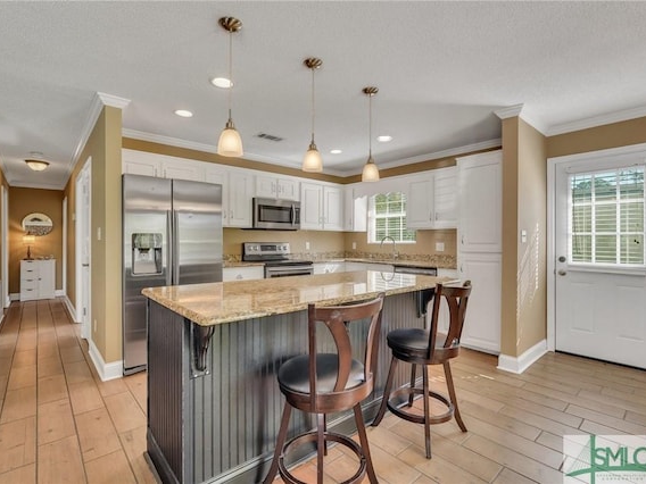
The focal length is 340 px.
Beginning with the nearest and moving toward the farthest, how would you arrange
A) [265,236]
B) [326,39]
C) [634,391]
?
[326,39], [634,391], [265,236]

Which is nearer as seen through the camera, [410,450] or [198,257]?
[410,450]

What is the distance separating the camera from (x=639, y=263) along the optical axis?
3325 millimetres

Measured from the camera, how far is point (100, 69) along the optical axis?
2.47 m

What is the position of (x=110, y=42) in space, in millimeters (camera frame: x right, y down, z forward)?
(-1338, -1257, 2135)

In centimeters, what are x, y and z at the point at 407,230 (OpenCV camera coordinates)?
(128, -18, 525)

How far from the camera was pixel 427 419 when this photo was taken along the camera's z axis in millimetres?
2023

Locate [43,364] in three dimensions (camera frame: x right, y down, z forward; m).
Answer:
(-2.76, 1.21, 3.33)

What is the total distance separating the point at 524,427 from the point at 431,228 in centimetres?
281

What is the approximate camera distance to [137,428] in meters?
2.23

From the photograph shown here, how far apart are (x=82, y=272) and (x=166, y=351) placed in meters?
3.75

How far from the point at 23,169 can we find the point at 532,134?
25.1 feet

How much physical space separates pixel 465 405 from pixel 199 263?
8.90 feet

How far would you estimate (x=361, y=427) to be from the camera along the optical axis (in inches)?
64.2

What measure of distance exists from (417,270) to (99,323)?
140 inches

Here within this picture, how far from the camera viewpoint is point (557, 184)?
378cm

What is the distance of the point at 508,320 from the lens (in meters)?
3.32

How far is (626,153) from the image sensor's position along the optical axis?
338cm

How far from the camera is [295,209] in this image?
5.18m

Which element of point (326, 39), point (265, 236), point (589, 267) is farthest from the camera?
point (265, 236)

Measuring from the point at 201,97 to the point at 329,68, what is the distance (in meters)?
1.21

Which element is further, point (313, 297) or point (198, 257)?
point (198, 257)

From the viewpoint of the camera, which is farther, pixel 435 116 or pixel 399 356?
pixel 435 116
